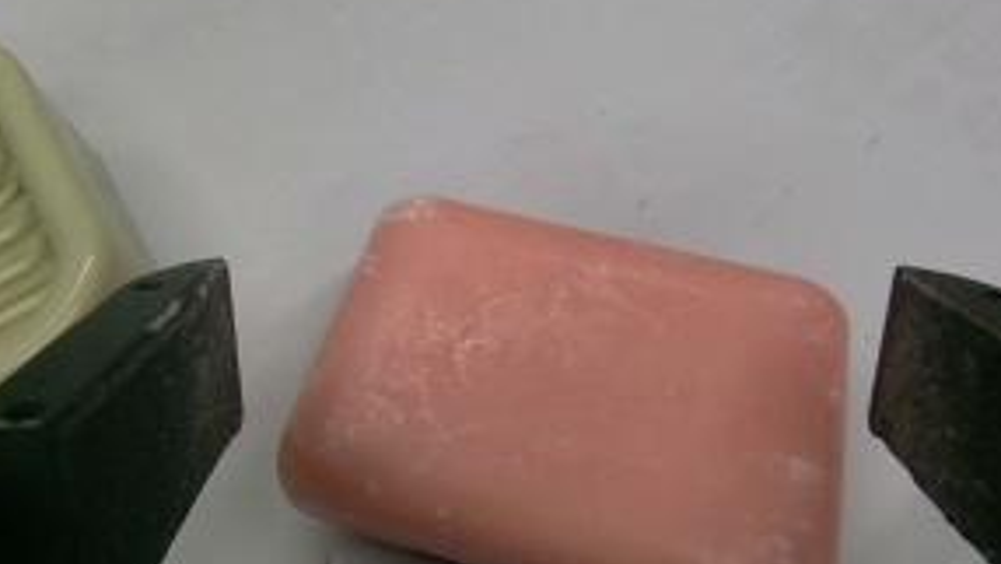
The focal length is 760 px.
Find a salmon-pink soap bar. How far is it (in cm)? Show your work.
Position in the image: (568, 418)
Opposite edges: (331, 329), (839, 486)
Apparent size = √((839 − 331)² + (486 − 329)²) = 532 px
Actual size ≈ 7.4 cm
Distance from the camera = focal length × actual size ÷ apparent size = 760 × 7.4 ÷ 532 = 10.6 cm
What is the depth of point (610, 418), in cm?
10.4
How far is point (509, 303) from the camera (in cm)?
11.4
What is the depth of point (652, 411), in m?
0.105
